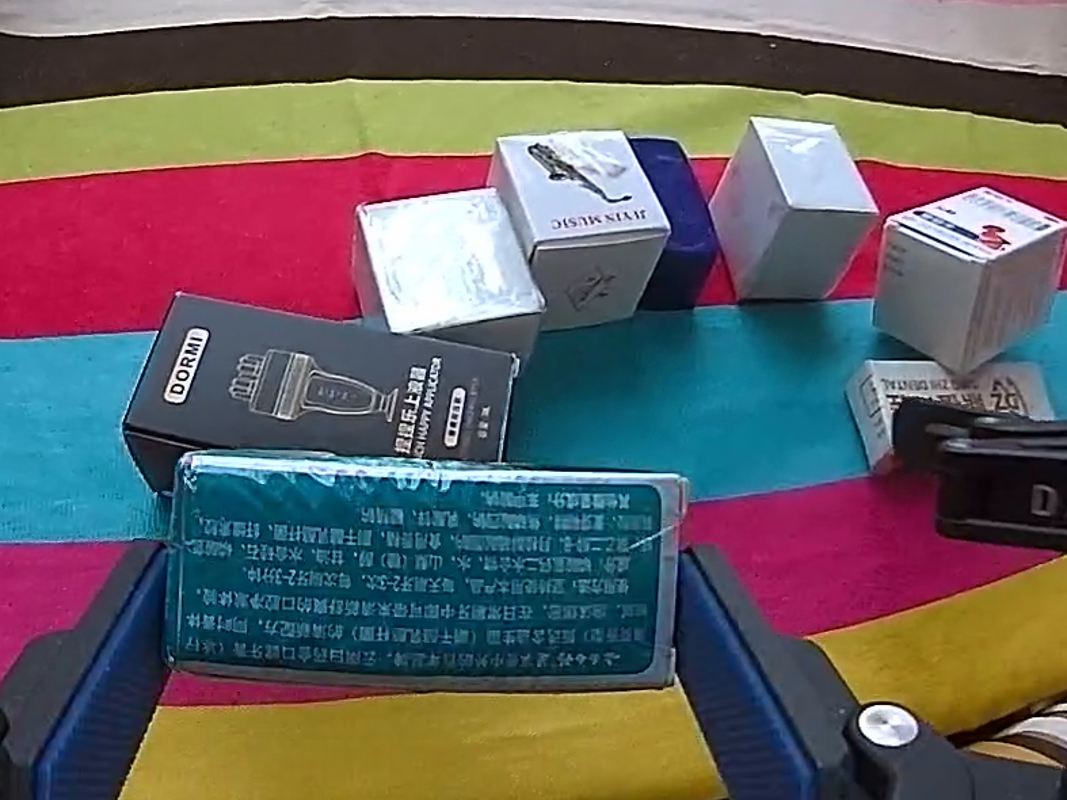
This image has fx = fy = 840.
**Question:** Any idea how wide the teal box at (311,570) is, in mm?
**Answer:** About 30mm.

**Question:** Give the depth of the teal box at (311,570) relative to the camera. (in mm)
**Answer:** About 103mm.

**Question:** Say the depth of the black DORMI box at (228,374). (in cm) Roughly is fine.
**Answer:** About 18cm.

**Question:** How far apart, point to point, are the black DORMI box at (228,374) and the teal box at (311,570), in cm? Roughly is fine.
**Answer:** About 8cm.

